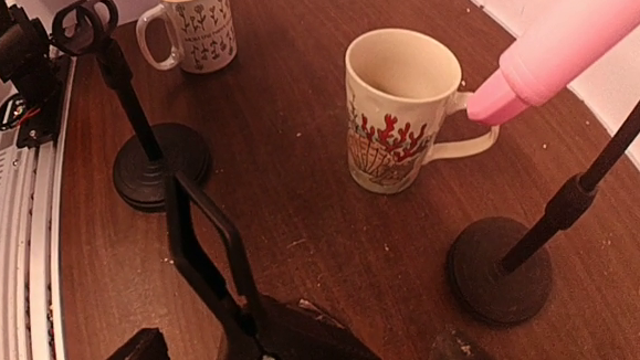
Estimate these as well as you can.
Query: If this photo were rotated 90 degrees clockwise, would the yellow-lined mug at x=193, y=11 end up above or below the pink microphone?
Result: Above
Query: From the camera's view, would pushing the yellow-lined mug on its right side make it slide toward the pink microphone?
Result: No
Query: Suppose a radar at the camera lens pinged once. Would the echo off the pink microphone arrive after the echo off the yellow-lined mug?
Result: No
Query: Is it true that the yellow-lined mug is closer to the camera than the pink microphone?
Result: No
